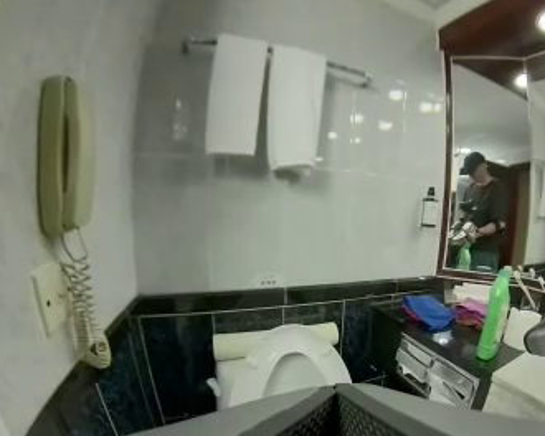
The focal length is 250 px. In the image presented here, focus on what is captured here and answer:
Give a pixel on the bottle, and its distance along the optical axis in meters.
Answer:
(492, 314), 0.410 meters

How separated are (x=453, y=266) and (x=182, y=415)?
1.280 m

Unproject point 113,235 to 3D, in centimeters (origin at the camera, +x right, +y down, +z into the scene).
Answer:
(-38.4, 3.2, 57.7)

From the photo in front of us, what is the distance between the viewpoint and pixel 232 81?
0.680m

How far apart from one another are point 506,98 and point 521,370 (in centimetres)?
136.0

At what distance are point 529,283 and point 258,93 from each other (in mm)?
1204

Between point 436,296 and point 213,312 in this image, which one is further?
point 436,296

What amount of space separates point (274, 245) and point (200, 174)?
0.311 meters

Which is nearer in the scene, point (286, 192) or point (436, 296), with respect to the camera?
point (286, 192)

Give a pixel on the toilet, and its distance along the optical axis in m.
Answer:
(278, 367), 0.575 m

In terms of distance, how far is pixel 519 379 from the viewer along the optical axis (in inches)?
11.99

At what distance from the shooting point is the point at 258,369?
0.554 metres

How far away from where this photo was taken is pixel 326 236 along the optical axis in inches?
32.80

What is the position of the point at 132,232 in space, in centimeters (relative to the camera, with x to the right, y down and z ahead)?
(-40.9, 3.2, 71.7)

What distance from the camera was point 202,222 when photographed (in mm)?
756

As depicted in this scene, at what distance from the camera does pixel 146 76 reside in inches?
28.02

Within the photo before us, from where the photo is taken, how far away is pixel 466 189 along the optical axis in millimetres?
924

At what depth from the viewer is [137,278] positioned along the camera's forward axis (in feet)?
2.359

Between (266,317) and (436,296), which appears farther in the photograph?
(436,296)
